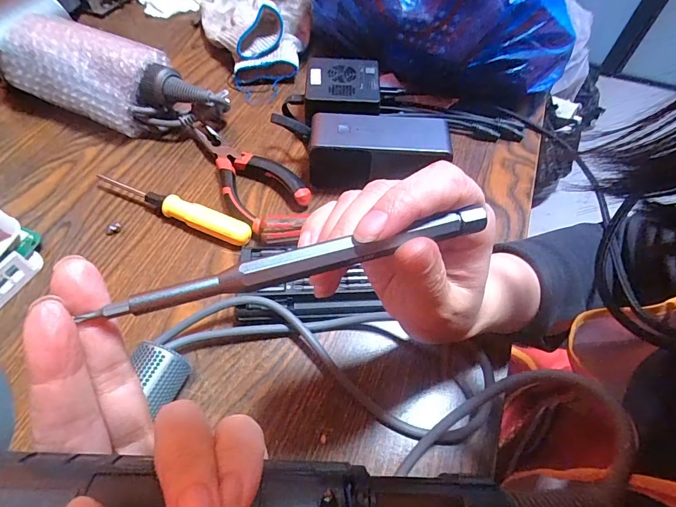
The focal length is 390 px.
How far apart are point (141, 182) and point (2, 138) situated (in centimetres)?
16.8

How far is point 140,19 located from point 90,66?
22.3 centimetres

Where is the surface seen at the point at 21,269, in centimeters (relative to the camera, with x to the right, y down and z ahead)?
(-25.1, 1.3, 31.4)

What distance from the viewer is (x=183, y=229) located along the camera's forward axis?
35.8 cm

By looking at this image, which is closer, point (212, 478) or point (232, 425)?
point (212, 478)

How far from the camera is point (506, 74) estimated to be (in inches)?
16.01

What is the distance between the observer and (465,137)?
0.427 metres

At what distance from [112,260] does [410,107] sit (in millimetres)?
339

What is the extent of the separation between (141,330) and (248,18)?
15.44 inches

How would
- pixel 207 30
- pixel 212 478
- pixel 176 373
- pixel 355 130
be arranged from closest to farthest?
1. pixel 212 478
2. pixel 176 373
3. pixel 355 130
4. pixel 207 30

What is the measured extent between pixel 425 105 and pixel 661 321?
0.307 m

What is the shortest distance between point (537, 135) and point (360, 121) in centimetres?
21.2

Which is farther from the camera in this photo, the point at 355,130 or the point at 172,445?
the point at 355,130

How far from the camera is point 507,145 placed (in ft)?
1.384

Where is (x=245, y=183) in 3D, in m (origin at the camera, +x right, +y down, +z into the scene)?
(-0.092, -0.070, 0.390)

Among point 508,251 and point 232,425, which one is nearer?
point 232,425

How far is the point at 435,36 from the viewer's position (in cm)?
38.4

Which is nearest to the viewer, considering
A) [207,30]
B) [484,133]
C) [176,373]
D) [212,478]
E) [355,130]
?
[212,478]

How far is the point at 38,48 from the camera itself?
39.0cm

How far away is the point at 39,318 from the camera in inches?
4.24

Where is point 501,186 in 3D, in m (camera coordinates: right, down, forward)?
(0.167, -0.069, 0.394)

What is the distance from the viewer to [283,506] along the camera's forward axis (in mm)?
112

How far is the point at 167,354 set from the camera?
0.845 ft
